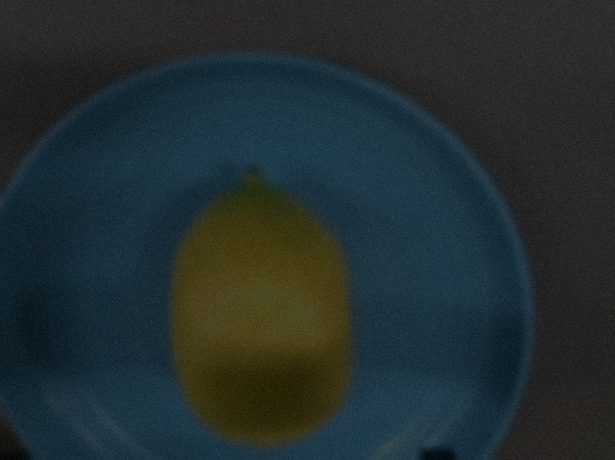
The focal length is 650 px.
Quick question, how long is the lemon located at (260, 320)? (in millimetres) 89 millimetres
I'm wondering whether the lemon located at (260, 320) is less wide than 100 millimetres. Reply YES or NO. YES
